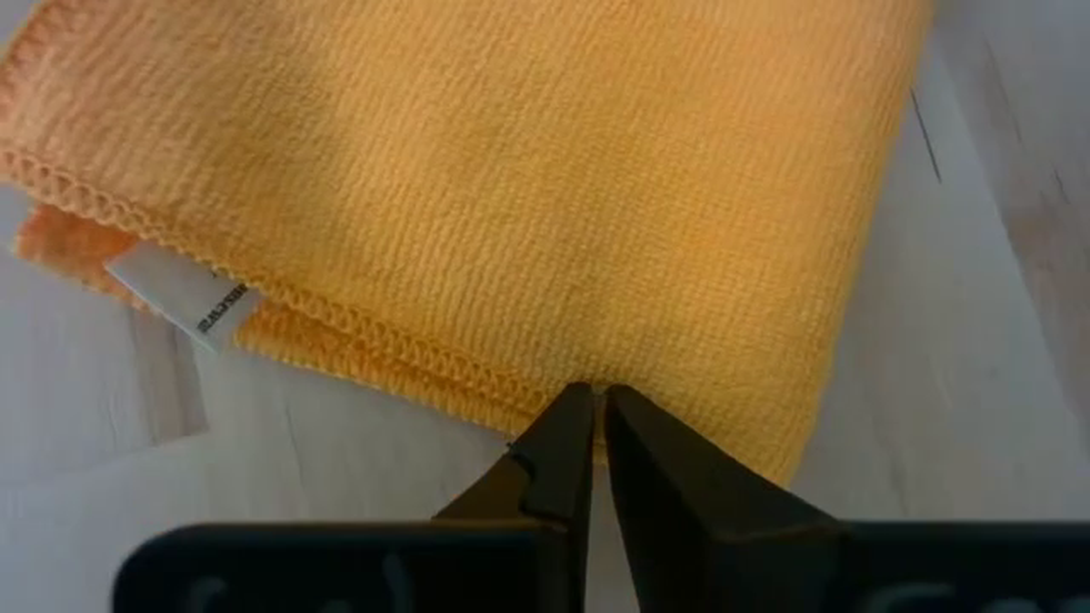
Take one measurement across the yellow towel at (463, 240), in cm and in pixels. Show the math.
Real size ≈ 16.4 cm
Edge pixels: (17, 240), (862, 240)
Size in the image = 862 − 17 = 845 px
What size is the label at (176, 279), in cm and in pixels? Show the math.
Real size ≈ 2.4 cm
Edge pixels: (133, 248), (239, 325)
Size in the image = √((239 − 133)² + (325 − 248)²) = 131 px
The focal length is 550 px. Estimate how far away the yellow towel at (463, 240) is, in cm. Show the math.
Depth = focal length × real size / size in the image = 550 × 16.4 / 845 = 10.7 cm
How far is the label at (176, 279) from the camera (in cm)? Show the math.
Depth = focal length × real size / size in the image = 550 × 2.4 / 131 = 10.1 cm
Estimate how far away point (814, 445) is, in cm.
11.4
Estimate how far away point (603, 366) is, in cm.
10.8
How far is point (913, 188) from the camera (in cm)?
12.4
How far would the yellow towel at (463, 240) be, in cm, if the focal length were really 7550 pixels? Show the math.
Depth = focal length × real size / size in the image = 7550 × 16.4 / 845 = 146.5 cm
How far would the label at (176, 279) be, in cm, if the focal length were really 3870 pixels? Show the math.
Depth = focal length × real size / size in the image = 3870 × 2.4 / 131 = 70.9 cm
